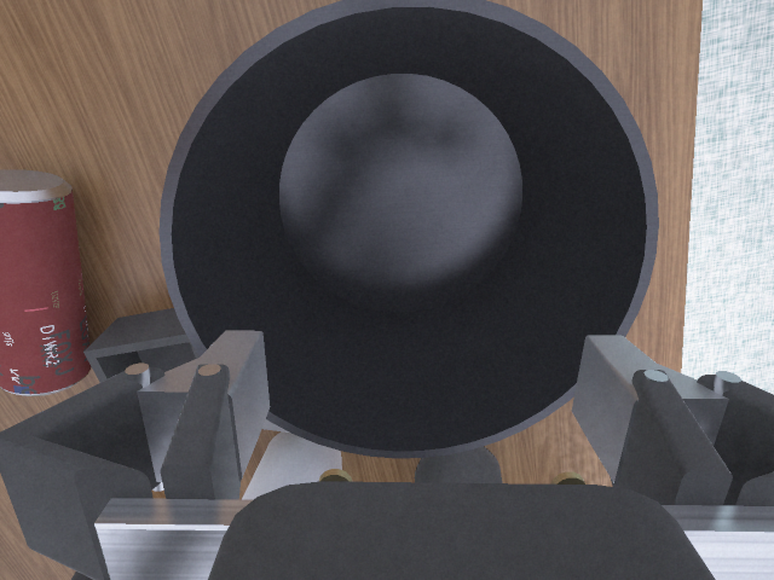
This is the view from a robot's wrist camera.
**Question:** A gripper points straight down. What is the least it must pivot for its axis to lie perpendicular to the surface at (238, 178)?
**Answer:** roughly 76 deg

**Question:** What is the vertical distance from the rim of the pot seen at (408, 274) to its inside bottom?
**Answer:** roughly 4.2 in

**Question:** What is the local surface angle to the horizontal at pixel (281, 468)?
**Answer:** roughly 83 deg

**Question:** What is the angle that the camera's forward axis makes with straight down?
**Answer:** roughly 25 deg

